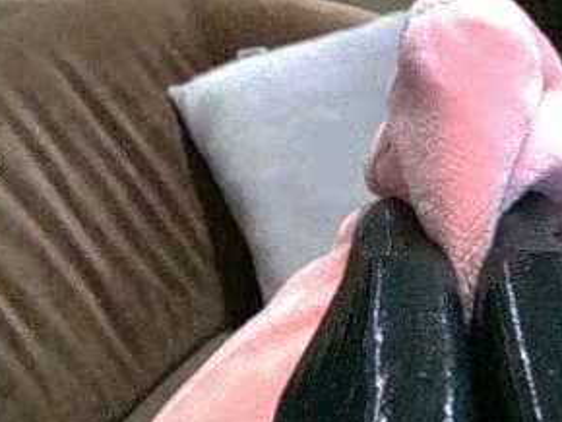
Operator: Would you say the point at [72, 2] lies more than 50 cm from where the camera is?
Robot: Yes
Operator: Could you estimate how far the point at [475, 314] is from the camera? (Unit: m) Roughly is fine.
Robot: 0.08 m
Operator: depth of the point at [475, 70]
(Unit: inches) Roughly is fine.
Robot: 3 in
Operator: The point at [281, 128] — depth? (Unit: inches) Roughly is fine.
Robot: 27 in
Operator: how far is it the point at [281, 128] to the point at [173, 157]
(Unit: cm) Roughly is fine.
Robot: 15 cm
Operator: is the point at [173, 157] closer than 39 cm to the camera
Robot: No
